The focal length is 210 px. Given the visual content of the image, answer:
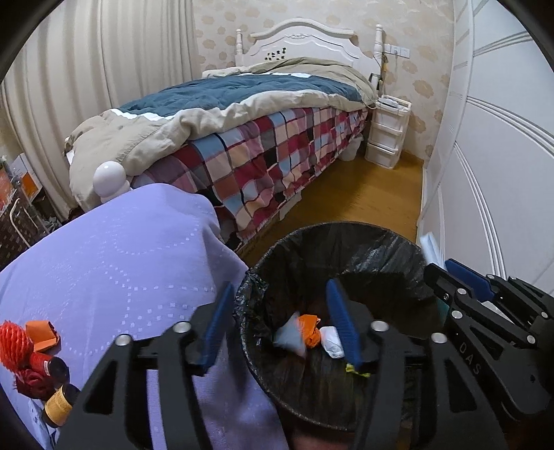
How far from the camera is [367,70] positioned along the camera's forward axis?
4.240 ft

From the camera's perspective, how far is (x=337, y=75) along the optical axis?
115.6 centimetres

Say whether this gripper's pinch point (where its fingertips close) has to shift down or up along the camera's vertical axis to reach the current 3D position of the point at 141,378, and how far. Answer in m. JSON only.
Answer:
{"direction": "down", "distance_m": 0.020}

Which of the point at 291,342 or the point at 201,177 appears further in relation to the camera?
the point at 201,177

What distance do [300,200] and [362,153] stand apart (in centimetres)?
86.2

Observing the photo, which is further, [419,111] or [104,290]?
[419,111]

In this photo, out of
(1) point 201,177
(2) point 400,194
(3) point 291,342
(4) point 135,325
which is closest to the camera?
(4) point 135,325

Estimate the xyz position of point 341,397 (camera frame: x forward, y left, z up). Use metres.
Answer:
(0.200, -0.078, -0.209)

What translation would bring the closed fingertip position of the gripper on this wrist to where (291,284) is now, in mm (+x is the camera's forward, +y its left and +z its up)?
(166, -17, -39)

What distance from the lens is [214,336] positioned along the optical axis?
76 millimetres

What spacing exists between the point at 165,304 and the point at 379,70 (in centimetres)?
201.4

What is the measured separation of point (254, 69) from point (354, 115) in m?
1.01

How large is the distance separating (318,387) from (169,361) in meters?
0.24

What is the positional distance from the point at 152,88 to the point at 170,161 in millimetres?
1917

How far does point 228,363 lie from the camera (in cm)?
14.1

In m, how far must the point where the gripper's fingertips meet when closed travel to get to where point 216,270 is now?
0.10

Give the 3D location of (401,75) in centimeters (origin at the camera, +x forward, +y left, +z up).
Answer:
(119.4, -102.9, 133.1)

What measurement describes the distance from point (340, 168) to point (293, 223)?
694 mm

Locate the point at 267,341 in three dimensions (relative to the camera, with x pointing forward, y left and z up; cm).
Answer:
(22.2, 1.4, -12.5)

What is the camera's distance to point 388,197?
1272 millimetres

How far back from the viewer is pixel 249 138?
20.49 inches

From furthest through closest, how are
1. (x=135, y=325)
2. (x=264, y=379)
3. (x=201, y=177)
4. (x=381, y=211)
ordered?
(x=381, y=211), (x=201, y=177), (x=264, y=379), (x=135, y=325)

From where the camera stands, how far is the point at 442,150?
1025 mm

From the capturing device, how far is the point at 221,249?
23.7cm

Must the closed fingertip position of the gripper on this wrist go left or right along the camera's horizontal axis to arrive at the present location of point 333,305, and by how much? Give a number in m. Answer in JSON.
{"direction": "right", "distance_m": 0.028}

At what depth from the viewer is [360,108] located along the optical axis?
1.11 metres

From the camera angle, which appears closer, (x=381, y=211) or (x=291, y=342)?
(x=291, y=342)
